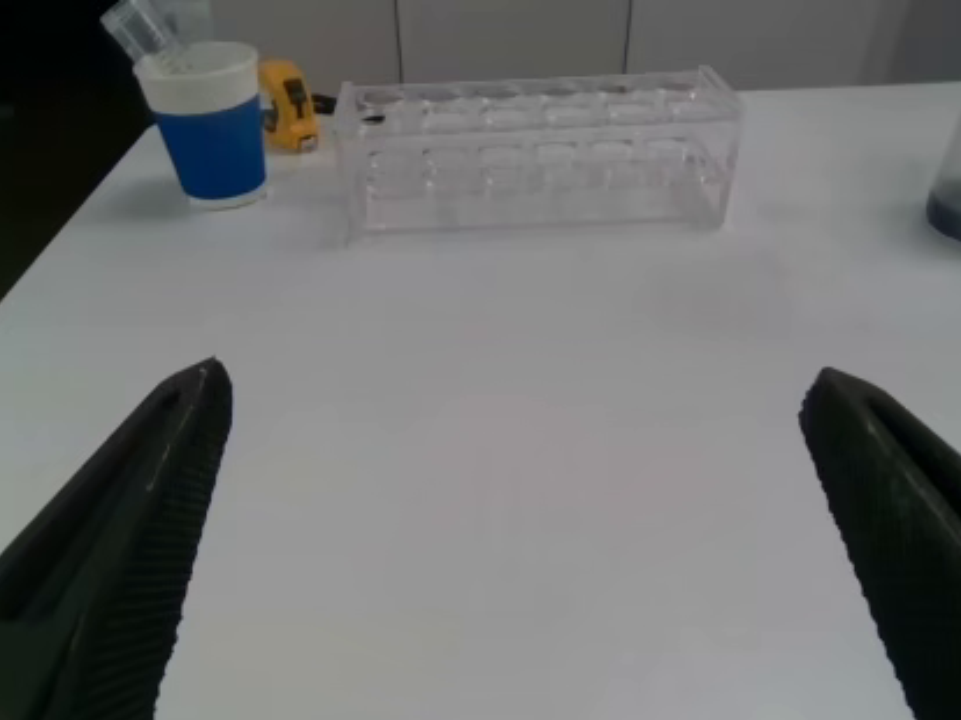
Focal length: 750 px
(1) Set the gripper width for the blue-banded paper cup at 205,101: how wide is it in millimeters? Number only.
Solution: 63
(2) From the camera, how far is the blue-banded paper cup at 205,101 in millimeters? Number only.
Solution: 466
(3) What's your best estimate of how long the blue-banded paper cup at 205,101 is in millimeters? Number only.
Solution: 107
